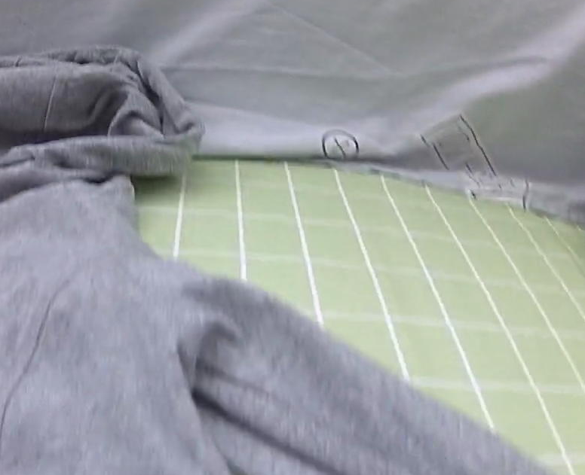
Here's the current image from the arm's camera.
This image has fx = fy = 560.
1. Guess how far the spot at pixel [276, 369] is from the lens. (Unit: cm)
22.5 centimeters
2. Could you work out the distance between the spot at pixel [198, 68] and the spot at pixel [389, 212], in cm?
18.4 centimeters
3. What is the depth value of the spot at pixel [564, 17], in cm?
38.0 centimeters
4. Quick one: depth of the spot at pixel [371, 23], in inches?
16.2 inches
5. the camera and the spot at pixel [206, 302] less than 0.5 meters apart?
yes
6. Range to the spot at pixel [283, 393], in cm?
22.0 centimeters
